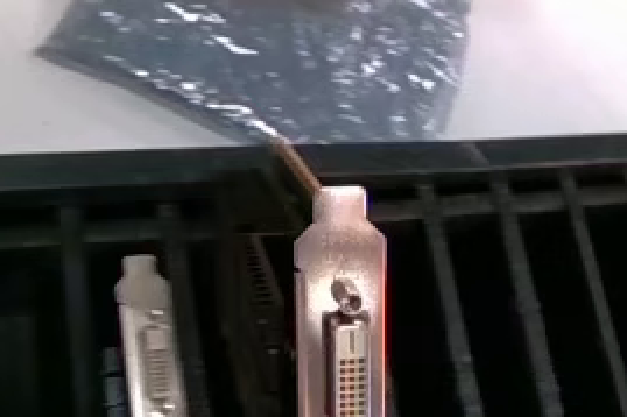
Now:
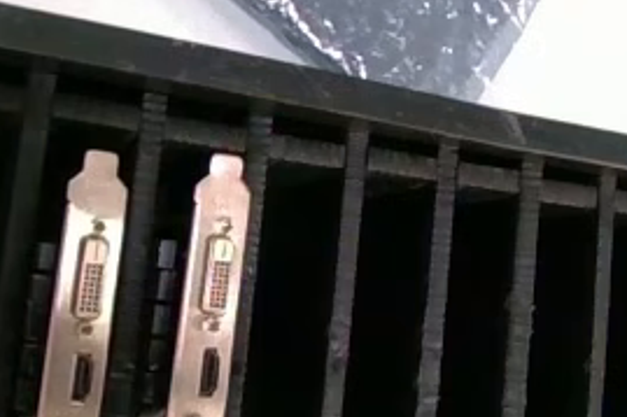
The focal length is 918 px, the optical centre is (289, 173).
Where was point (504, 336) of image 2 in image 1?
[522, 336]
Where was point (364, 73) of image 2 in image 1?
hidden
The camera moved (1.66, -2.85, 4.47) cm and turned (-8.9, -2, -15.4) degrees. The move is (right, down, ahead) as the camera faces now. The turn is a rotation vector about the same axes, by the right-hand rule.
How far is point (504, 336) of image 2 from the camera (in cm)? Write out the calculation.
In image 1: (522, 336)
Lens distortion: small
Corrected for the turn = (522, 336) rotated by (8.9, 2, 15.4) degrees = (519, 253)
Parallax in y = 253 - 336 = -83 px
Pixels from centre = 253 - 173 = 80 px
Depth = (focal length * move down - pixels from centre * move ahead) / parallax = (918 * (-2.85) - 80 * 4.47) / (-83) = (-2616.3 - 357.6) / (-83) = -2973.9 / (-83) = 35.8 cm
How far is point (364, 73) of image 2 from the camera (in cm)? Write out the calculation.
In image 1: hidden, so can't triangulate
Depth ≈ 46.7 cm
